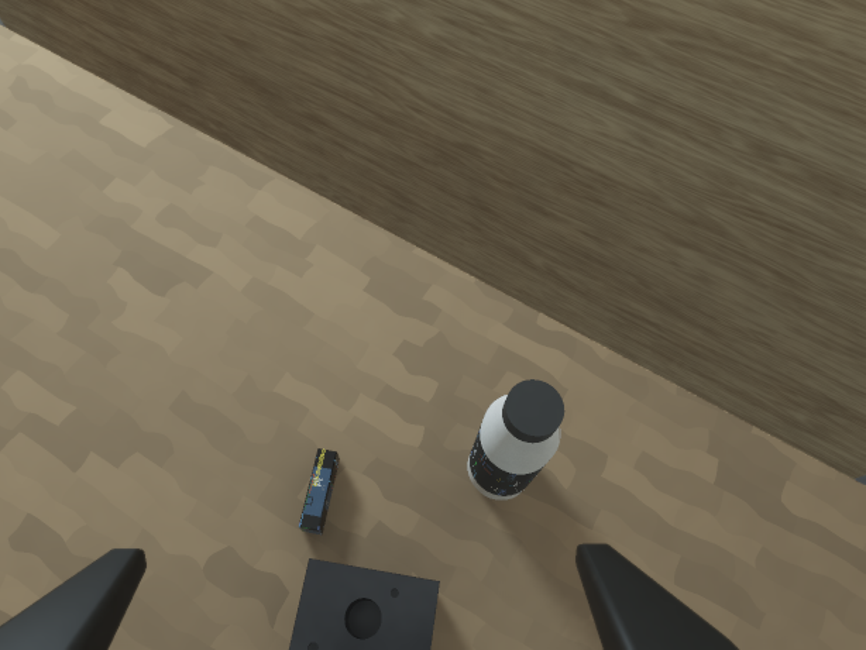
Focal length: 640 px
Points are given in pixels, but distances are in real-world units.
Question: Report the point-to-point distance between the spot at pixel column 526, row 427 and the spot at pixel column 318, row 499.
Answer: 16 centimetres

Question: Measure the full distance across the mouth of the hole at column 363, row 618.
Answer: 2 centimetres

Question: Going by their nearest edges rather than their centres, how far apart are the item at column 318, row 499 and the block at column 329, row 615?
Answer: 2 centimetres

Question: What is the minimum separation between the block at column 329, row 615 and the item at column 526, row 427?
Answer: 7 centimetres

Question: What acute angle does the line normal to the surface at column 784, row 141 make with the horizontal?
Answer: 0°

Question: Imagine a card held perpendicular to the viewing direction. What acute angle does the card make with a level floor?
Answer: 25°

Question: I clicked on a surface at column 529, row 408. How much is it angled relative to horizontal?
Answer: 0°

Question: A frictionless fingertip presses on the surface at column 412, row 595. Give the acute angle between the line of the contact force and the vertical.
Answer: 0°

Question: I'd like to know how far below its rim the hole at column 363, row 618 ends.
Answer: 3 centimetres

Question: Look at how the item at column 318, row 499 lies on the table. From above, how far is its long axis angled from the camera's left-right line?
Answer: 81°

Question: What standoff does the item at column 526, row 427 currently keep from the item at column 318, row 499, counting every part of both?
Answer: 9 centimetres

